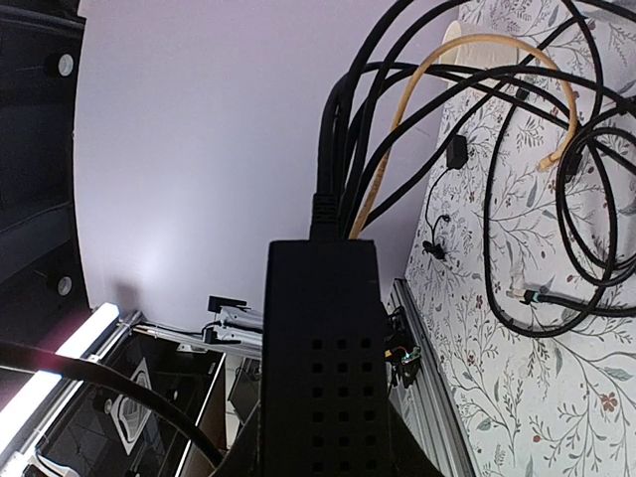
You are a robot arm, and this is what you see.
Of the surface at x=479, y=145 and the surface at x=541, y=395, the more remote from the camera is the surface at x=479, y=145.
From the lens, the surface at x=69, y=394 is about 0.576 m away.
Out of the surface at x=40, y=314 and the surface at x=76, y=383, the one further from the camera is the surface at x=40, y=314.
